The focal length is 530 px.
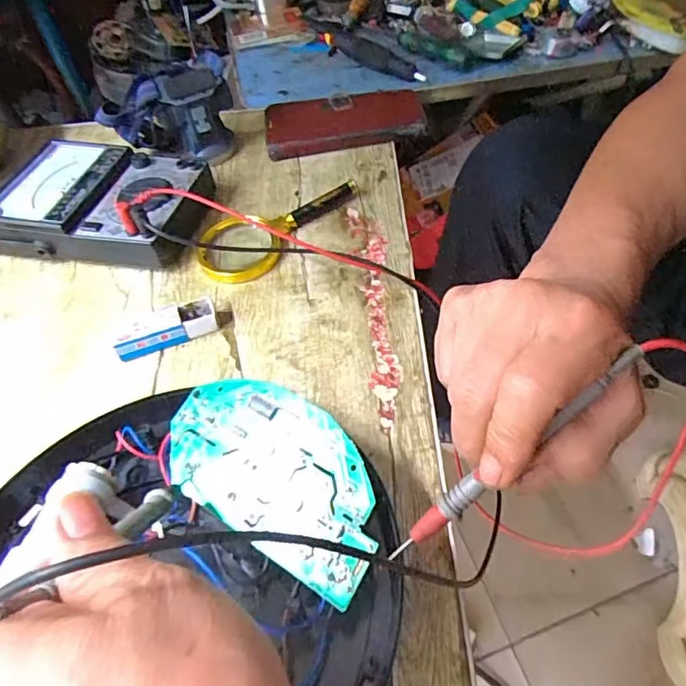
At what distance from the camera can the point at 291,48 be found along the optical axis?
68.1 centimetres

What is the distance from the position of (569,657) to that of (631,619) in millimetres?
94

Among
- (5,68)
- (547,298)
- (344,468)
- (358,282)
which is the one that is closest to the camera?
(547,298)

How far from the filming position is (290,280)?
0.429 metres

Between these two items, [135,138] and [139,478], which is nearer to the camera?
[139,478]

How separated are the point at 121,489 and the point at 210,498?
0.065 m

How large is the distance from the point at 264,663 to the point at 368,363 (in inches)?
9.56

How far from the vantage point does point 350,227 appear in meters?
0.459

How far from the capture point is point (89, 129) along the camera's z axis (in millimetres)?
602

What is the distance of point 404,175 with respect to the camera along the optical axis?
837 millimetres

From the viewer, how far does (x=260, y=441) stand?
306 mm

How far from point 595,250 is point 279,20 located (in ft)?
1.961

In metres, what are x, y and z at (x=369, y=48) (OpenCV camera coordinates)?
(0.033, -0.375, 0.639)

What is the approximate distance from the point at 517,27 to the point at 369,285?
463mm

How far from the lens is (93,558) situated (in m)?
0.149

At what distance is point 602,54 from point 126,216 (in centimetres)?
61.5

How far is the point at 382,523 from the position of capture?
293mm

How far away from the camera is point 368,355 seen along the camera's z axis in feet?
1.252

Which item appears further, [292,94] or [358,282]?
[292,94]

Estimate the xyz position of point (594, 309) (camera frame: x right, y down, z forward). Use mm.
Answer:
(105, -14, 217)

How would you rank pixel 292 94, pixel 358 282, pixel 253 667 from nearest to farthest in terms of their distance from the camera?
pixel 253 667
pixel 358 282
pixel 292 94

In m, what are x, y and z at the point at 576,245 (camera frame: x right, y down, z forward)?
(0.138, -0.058, 0.302)

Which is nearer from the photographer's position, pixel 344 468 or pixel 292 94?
pixel 344 468
